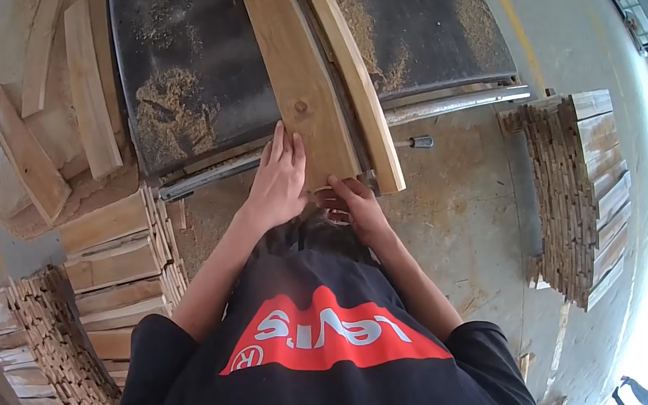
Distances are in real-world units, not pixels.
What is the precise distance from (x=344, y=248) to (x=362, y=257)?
0.04 m

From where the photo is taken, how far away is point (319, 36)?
492 mm

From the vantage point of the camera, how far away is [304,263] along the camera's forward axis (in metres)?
0.37

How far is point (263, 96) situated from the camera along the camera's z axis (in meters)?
0.52

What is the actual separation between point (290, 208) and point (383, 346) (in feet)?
0.89

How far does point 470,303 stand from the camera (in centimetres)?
149.1

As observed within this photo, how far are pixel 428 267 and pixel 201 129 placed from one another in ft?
4.40

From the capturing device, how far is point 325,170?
52.9 cm

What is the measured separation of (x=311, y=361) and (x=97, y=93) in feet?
2.17

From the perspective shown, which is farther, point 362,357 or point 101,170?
point 101,170

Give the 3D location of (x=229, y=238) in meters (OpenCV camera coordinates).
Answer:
(-0.140, 0.052, 0.423)

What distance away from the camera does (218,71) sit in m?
0.51

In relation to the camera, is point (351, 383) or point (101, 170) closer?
point (351, 383)

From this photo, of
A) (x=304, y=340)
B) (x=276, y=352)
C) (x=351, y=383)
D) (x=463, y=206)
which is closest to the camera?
(x=351, y=383)

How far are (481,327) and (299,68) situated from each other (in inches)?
20.28

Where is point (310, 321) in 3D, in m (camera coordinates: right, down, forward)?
(-0.012, 0.119, 0.280)

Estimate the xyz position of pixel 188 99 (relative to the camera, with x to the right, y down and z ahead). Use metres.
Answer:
(-0.253, -0.204, 0.503)

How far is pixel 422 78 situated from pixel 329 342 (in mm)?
527

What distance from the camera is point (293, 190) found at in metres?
0.46

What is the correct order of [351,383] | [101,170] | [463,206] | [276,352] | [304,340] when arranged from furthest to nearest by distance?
1. [463,206]
2. [101,170]
3. [304,340]
4. [276,352]
5. [351,383]

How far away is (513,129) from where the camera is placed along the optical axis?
53.32 inches

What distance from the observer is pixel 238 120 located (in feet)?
1.72
